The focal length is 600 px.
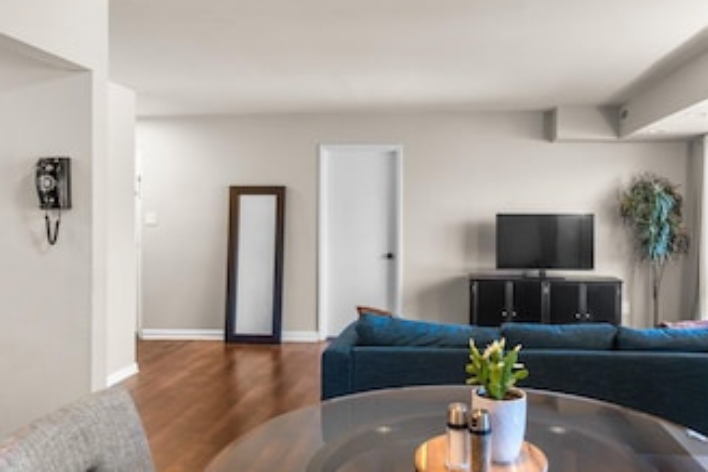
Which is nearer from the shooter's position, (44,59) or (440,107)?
(44,59)

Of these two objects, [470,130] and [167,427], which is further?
[470,130]

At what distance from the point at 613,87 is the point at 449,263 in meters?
2.32

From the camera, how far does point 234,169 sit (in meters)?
6.36

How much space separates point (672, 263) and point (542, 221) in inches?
54.7

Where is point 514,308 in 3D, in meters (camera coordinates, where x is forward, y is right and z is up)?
(5.57, 1.54, -0.68)

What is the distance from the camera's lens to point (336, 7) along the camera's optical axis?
3057 mm

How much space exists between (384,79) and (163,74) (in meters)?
1.65

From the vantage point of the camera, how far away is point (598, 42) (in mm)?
3507

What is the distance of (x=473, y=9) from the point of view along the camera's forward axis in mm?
3015

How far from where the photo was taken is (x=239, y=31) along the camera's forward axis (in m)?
3.51

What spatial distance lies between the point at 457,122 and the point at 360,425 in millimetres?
4722

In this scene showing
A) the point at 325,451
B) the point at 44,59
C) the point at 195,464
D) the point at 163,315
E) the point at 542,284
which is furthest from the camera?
the point at 163,315

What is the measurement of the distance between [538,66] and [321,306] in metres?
3.26

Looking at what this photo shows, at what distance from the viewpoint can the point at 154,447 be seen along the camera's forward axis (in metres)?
3.57

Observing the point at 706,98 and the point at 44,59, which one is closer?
the point at 44,59

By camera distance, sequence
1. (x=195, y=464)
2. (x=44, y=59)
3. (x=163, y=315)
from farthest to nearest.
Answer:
(x=163, y=315), (x=195, y=464), (x=44, y=59)

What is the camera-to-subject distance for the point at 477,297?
18.4ft

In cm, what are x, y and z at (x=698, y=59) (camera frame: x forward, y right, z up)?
(374, 228, 117)

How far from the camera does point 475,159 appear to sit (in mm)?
6033

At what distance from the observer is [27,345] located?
2.82 metres

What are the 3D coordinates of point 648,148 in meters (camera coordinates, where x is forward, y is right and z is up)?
(5.82, 3.01, 0.90)

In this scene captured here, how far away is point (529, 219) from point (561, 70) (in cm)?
191
